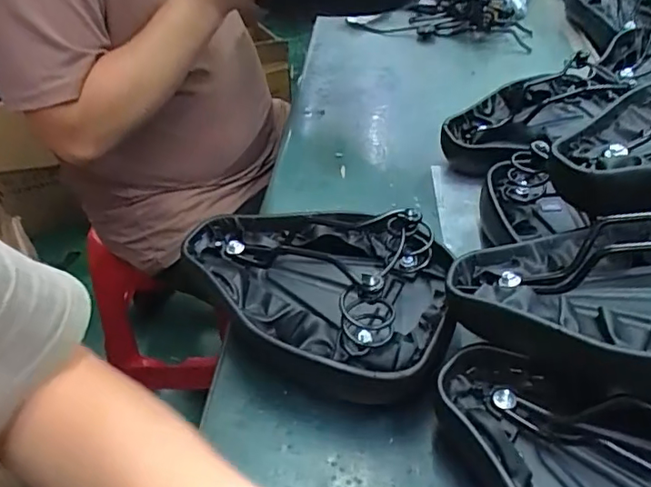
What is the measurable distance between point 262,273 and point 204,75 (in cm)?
35.9

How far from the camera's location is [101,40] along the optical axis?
62.4cm

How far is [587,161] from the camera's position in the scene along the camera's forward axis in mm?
474

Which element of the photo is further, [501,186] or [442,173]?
[442,173]

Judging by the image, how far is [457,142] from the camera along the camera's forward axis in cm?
71.1

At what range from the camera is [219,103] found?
789 millimetres

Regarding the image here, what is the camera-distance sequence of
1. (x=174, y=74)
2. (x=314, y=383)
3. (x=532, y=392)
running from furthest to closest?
(x=174, y=74), (x=314, y=383), (x=532, y=392)

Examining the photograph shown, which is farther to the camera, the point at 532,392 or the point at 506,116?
the point at 506,116

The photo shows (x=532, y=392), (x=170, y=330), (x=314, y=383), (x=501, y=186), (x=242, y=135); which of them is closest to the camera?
(x=532, y=392)

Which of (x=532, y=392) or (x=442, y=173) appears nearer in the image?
(x=532, y=392)

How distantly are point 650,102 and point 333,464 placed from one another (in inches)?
18.41

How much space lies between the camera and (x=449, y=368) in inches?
17.39

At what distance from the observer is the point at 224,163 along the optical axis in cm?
85.8

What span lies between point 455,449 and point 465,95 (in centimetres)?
72.1

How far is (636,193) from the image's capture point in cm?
45.1

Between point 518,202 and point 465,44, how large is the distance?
58.3 cm

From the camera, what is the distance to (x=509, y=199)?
60.5 cm

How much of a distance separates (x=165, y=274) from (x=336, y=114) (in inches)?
15.01

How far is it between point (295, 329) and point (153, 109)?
18.02 inches

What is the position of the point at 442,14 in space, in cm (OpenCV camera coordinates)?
(23.8, -46.8, 110.4)

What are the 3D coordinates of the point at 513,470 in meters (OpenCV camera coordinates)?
(0.133, 0.161, 0.384)

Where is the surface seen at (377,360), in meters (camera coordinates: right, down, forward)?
(0.043, 0.095, 0.442)

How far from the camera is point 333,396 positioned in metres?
0.474
